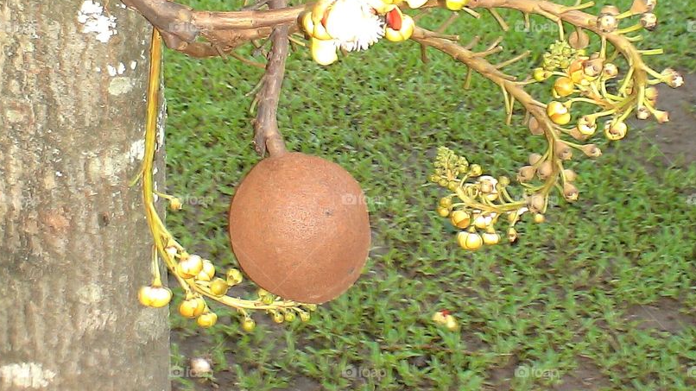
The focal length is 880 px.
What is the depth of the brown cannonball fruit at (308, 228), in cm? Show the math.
Endpoints: (299, 152), (299, 302)
True size ≈ 19.7 cm
Size in the image = 302 − 152 = 150 px
Depth = focal length × true size ÷ size in the image = 880 × 19.7 ÷ 150 = 115.6 cm
